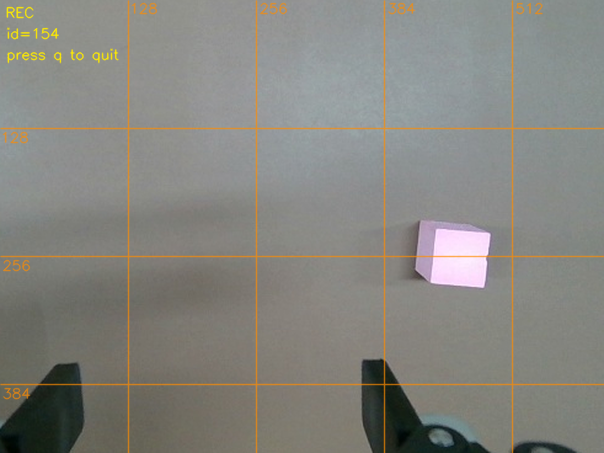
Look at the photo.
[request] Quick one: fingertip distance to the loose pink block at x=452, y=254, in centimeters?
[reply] about 42.5cm
